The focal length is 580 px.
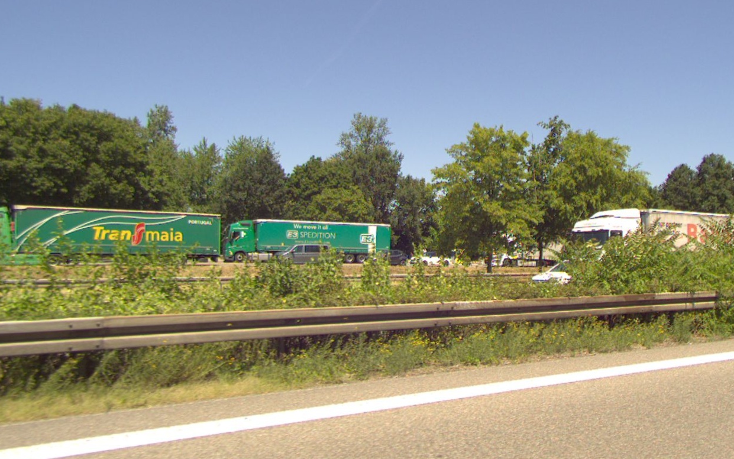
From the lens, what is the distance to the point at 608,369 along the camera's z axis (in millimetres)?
6574

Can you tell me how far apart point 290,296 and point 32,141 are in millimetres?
52316

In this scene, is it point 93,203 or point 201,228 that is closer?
point 93,203

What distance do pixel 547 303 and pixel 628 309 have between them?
193cm

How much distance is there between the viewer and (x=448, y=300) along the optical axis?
7323 millimetres

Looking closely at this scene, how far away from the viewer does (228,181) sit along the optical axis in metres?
75.3

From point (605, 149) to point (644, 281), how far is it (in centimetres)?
3284

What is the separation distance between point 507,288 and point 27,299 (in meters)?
5.84

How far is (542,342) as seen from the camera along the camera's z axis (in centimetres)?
787

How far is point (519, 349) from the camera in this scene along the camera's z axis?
7.48 metres

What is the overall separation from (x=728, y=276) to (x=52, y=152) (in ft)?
182

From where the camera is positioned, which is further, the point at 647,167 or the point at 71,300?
the point at 647,167

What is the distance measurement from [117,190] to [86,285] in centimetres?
5080

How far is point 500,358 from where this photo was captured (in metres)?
7.06

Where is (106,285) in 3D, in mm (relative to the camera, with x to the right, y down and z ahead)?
(-2901, 602, 6717)

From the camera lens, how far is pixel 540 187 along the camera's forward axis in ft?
143

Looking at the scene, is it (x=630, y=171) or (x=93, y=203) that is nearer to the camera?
(x=630, y=171)

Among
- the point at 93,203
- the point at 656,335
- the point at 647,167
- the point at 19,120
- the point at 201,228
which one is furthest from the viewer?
the point at 19,120

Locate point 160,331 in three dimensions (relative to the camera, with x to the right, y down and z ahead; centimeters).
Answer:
(-201, 96, 584)

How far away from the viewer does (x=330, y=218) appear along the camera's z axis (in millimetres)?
58814

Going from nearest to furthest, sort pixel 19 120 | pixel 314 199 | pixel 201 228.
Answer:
pixel 201 228 < pixel 19 120 < pixel 314 199

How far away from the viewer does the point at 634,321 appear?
8.87 meters

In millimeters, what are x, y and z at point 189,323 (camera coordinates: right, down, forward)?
(-1776, 908, 5998)
